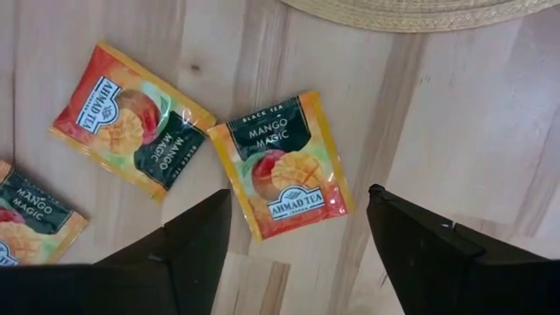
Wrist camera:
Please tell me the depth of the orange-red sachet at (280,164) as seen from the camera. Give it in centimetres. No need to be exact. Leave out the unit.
17
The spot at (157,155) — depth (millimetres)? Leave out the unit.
168
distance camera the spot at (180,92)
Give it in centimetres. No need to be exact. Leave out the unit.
16
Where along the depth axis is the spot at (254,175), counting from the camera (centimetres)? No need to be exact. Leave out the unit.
17
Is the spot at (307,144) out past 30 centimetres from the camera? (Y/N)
N
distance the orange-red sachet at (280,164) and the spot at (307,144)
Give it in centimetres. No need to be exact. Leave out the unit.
2
